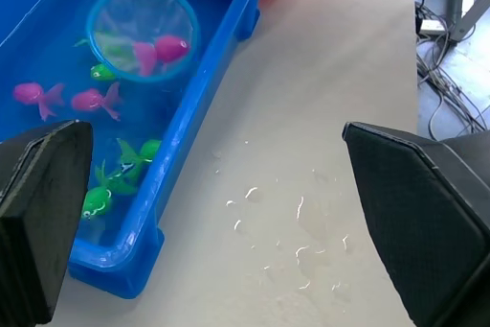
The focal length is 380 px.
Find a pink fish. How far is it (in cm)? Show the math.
Pixel: (28, 93)
Opposite edges: (19, 101), (63, 101)
Apparent size = 63 - 19 = 44 px
True size ≈ 2.9 cm
Distance = focal length * true size / apparent size = 380 * 2.9 / 44 = 25.0 cm
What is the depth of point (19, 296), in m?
0.063
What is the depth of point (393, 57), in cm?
34.2
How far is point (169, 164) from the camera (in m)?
0.195
